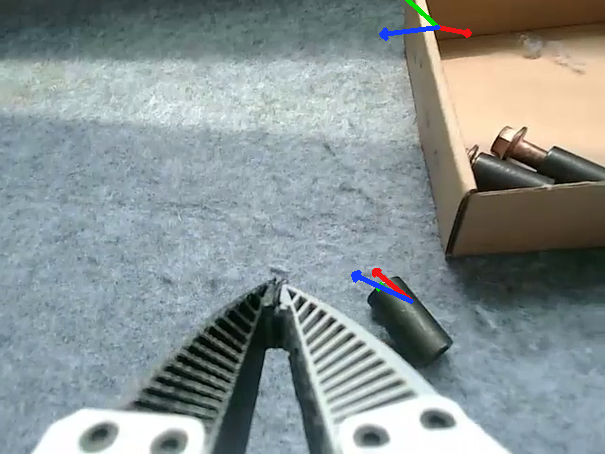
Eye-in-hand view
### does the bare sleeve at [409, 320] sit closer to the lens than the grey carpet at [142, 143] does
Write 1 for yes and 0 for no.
1

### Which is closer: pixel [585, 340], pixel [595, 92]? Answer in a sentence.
In the depth comparison of pixel [585, 340] and pixel [595, 92], the closer one is pixel [585, 340].

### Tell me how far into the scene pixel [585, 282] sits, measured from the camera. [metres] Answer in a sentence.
As far as I can tell, pixel [585, 282] is 0.181 m from the camera.

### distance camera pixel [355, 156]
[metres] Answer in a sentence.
The distance between the camera and pixel [355, 156] comes out to 0.234 m.

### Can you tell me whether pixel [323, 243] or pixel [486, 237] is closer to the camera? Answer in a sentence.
Comparing pixel [323, 243] and pixel [486, 237], the smaller distance from the camera belongs to pixel [486, 237].

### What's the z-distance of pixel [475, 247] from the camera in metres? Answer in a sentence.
The camera sees pixel [475, 247] at a depth of 0.187 m.

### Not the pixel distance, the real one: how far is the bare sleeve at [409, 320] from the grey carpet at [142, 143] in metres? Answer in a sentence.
The actual distance between the bare sleeve at [409, 320] and the grey carpet at [142, 143] is close to 0.193 m.

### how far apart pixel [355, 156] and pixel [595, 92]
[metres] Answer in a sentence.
From pixel [355, 156] to pixel [595, 92] it is 0.132 m.

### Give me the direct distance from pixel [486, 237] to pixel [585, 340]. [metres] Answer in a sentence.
The Euclidean distance from pixel [486, 237] to pixel [585, 340] measures 0.054 m.

